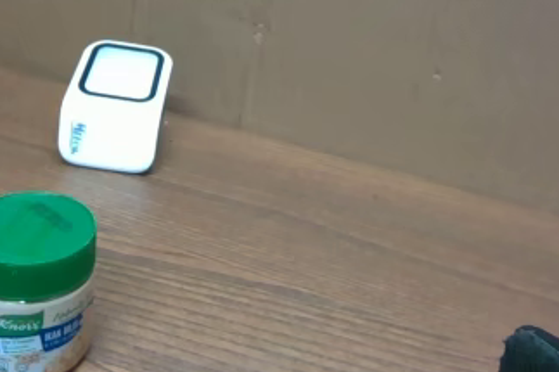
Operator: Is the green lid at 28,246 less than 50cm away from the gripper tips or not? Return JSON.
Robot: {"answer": true}
